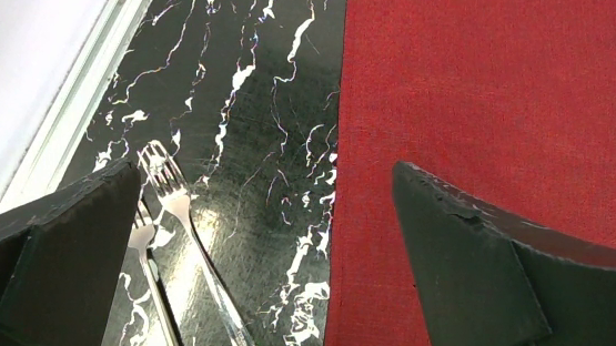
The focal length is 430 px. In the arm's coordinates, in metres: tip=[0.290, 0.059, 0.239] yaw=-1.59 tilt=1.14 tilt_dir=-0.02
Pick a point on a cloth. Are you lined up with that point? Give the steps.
Cloth: at (485, 75)
Going straight down, the gripper lands at: (269, 211)
Offset right in the picture ≈ 0.198 m
Offset up in the picture ≈ 0.124 m
Picture right, in the arm's axes = (cos(yaw), sin(yaw)) = (cos(-1.59), sin(-1.59)) = (-0.019, -1.000)
Picture up, in the arm's axes = (-sin(yaw), cos(yaw)) = (1.000, -0.019)
Move = offset right · picture right + offset up · picture up = 0.198 · (-0.019, -1.000) + 0.124 · (1.000, -0.019) = (0.120, -0.200) m
Target = tip + move = (0.290, 0.059) + (0.120, -0.200) = (0.410, -0.141) m
Distance to move = √(0.120² + (-0.200)²) = 0.233 m
Lined up (within 0.02 m)? 0.233 ≥ 0.02, so no
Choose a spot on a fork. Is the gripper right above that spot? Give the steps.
Fork: at (167, 179)
Going straight down, the gripper lands at: (269, 211)
Offset right in the picture ≈ -0.090 m
Offset up in the picture ≈ 0.026 m
Picture right, in the arm's axes = (cos(yaw), sin(yaw)) = (cos(-1.59), sin(-1.59)) = (-0.019, -1.000)
Picture up, in the arm's axes = (-sin(yaw), cos(yaw)) = (1.000, -0.019)
Move = offset right · picture right + offset up · picture up = -0.090 · (-0.019, -1.000) + 0.026 · (1.000, -0.019) = (0.028, 0.090) m
Target = tip + move = (0.290, 0.059) + (0.028, 0.090) = (0.318, 0.149) m
Distance to move = √(0.028² + 0.090²) = 0.094 m
Lined up (within 0.02 m)? 0.094 ≥ 0.02, so no
